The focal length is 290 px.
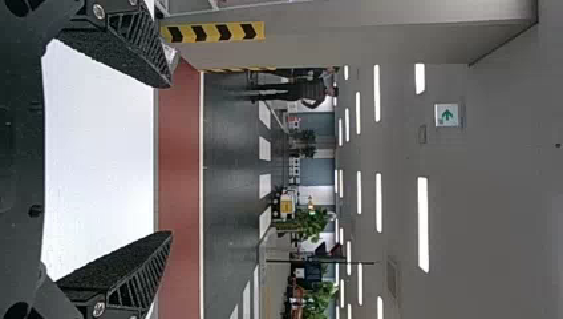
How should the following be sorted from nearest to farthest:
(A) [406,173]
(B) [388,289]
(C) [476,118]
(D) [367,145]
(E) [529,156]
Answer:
(E) [529,156] → (C) [476,118] → (A) [406,173] → (B) [388,289] → (D) [367,145]

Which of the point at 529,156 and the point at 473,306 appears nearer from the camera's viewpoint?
the point at 529,156

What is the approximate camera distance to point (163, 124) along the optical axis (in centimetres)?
234.1

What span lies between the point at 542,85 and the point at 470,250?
1651 millimetres

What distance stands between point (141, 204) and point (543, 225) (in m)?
2.473

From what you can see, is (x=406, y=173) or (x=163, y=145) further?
(x=406, y=173)

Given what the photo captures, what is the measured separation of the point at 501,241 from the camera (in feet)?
7.707

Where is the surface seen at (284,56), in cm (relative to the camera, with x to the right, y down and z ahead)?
(-0.9, -90.1, 255.0)

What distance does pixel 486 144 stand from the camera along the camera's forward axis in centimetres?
253.1

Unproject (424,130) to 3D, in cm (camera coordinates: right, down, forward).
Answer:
(186.2, -36.8, 386.6)

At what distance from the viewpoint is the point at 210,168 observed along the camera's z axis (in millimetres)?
3421

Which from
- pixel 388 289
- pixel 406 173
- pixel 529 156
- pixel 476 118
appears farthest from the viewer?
pixel 388 289

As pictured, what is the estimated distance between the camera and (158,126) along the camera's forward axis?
226.2cm

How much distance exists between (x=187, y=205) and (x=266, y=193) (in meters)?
4.791

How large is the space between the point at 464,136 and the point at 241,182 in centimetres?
333.8

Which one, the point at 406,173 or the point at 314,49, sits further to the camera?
the point at 406,173

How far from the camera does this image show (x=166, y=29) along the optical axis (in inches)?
85.59

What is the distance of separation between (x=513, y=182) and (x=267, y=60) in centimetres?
224.7

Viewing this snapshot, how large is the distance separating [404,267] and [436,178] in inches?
75.52

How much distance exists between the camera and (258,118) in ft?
21.826

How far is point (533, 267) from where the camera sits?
202.6 cm

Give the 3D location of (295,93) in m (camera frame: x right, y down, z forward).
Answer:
(0.188, -1.265, 5.660)

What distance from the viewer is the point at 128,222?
500mm
